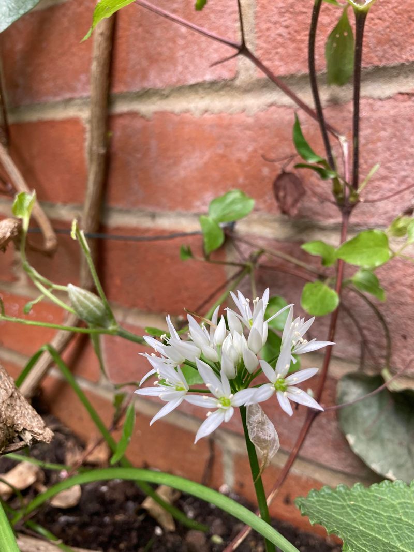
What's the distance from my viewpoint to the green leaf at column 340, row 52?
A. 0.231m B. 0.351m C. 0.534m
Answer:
B
